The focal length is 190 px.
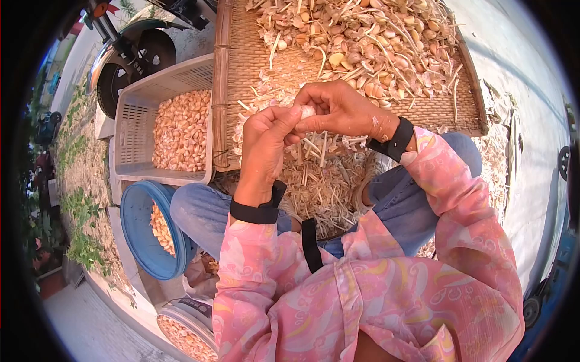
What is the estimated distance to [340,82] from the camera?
199 millimetres

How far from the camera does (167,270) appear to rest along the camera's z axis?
492 mm

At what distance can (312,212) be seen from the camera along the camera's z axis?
2.199ft

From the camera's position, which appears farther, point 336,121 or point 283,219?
point 283,219

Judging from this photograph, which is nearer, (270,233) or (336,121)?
(336,121)

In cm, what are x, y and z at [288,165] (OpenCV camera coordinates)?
(-4.7, -7.4, 67.3)

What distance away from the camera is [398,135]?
0.682ft

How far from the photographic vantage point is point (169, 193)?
40.7cm

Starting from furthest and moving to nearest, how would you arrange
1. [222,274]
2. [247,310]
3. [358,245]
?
[358,245] > [222,274] > [247,310]

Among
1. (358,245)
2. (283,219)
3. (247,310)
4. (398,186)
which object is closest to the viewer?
(247,310)

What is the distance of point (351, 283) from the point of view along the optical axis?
21.1 cm

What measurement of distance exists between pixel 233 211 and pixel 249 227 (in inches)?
1.15

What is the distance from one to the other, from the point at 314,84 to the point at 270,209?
176 millimetres

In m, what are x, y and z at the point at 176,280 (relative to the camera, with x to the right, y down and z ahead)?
(-0.943, 0.718, 1.025)

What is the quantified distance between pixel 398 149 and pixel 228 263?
0.285 m

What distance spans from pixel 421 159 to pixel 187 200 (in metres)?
0.437

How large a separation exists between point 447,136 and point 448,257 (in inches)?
8.59

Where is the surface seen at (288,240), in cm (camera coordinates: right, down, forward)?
(-2.9, 11.7, 38.3)

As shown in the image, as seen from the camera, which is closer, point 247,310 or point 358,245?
point 247,310

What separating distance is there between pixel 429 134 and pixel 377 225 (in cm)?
19.7

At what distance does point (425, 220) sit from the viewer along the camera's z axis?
28.6 cm

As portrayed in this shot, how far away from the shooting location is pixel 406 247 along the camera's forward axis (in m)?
0.308

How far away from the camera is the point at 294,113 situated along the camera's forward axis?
8.63 inches
